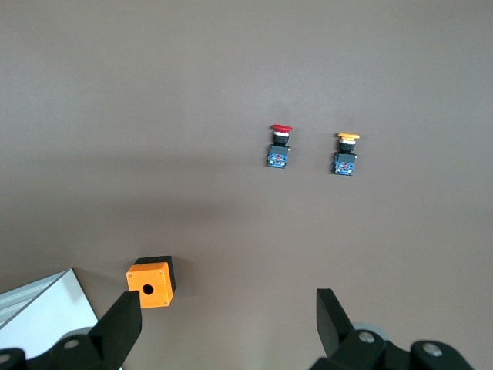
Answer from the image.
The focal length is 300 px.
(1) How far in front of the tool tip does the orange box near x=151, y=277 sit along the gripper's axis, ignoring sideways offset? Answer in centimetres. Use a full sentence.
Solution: The orange box near x=151, y=277 lies ahead of the gripper tips, along the gripper axis, by 38.2 cm.
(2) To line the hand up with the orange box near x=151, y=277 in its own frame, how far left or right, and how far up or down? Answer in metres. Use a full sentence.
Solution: The alignment correction needed for the orange box near x=151, y=277 in the gripper's own frame is 0.168 m left and 0.156 m down.
